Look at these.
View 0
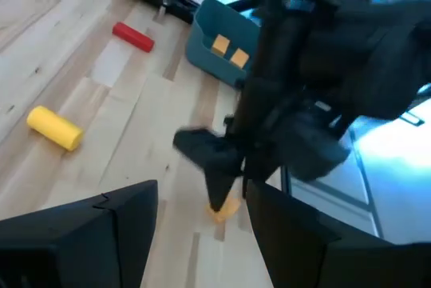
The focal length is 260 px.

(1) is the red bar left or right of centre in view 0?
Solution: Left.
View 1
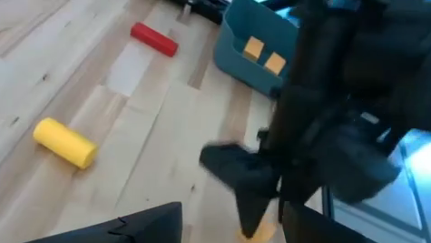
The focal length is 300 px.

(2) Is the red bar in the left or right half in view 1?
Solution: Left.
